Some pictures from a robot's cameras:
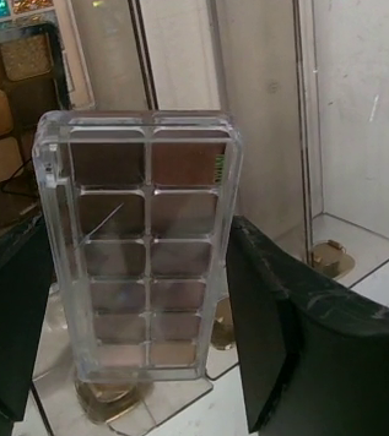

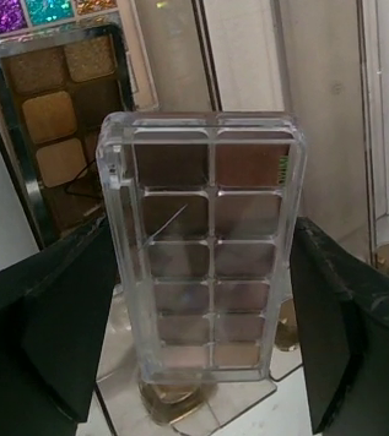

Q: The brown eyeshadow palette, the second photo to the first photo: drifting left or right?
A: Left
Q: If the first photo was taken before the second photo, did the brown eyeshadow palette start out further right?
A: No
